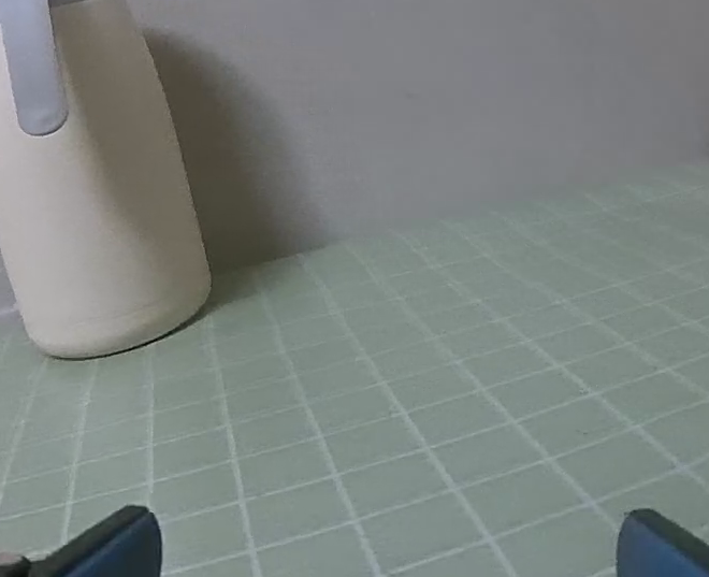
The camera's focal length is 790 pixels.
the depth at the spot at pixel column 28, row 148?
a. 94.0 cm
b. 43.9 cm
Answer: b
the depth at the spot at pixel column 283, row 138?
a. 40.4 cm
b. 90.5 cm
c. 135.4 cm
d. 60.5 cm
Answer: d
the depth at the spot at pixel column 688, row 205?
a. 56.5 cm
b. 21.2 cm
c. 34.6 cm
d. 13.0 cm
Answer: a
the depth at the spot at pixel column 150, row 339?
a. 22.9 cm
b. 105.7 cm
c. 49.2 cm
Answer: c
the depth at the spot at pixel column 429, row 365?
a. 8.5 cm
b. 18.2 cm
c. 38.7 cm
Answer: c
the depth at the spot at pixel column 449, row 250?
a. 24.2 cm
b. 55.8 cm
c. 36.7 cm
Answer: b
